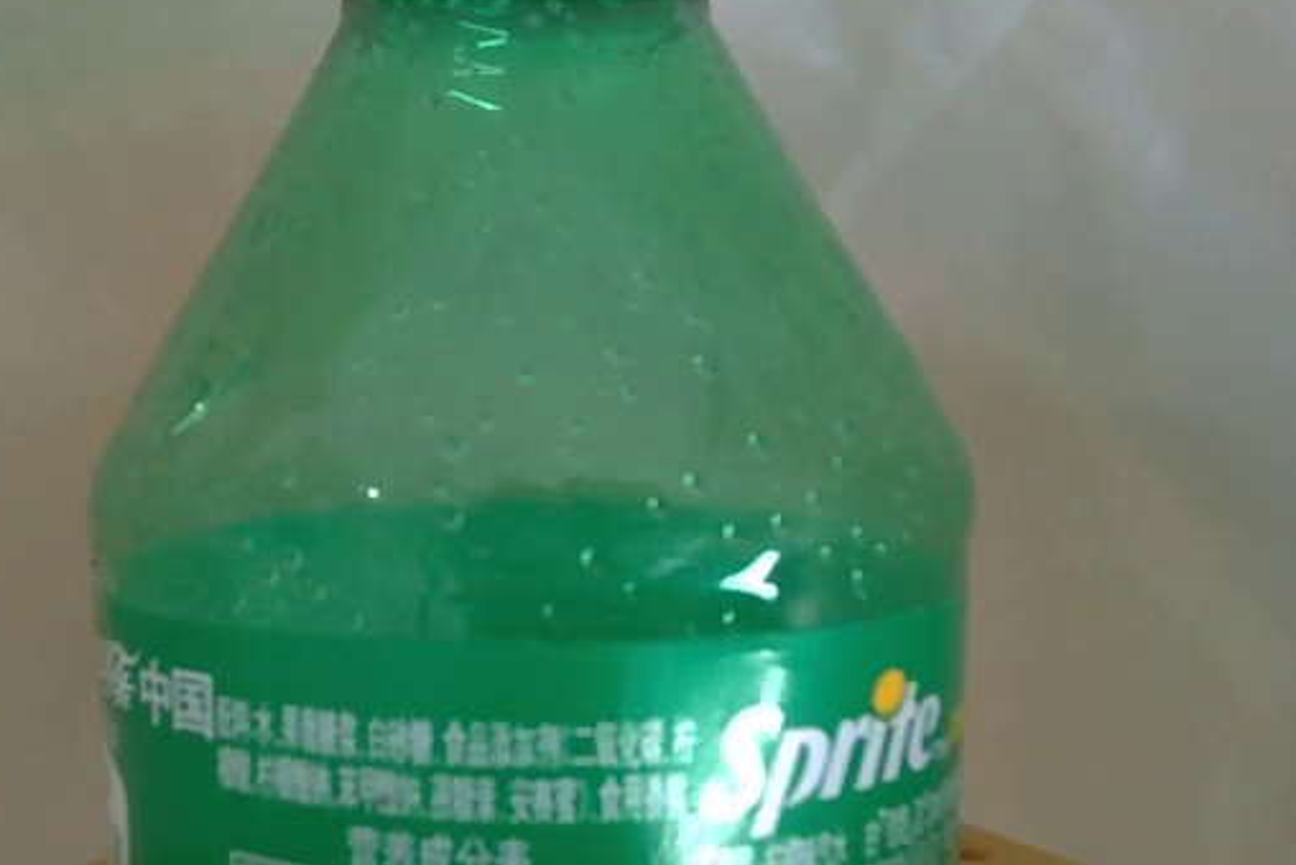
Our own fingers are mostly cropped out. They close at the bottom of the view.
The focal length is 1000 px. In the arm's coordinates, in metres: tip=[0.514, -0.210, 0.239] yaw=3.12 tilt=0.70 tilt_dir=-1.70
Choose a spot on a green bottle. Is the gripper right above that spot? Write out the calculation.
Green bottle: at (537, 524)
Where the gripper would land: (533, 854)
Gap right in the picture: about -0.004 m
Gap up in the picture: about 0.021 m
Picture right, in the arm's axes = (cos(yaw), sin(yaw)) = (cos(3.12), sin(3.12)) = (-1.000, 0.022)
Picture up, in the arm's axes = (-sin(yaw), cos(yaw)) = (-0.022, -1.000)
Move = gap right * picture right + gap up * picture up = -0.004 * (-1.000, 0.022) + 0.021 * (-0.022, -1.000) = (0.004, -0.021) m
Target = tip + move = (0.514, -0.210) + (0.004, -0.021) = (0.518, -0.231) m
Distance to move = sqrt(0.004^2 + (-0.021)^2) = 0.021 m
Lined up (within 0.02 m)? 0.021 >= 0.02, so no
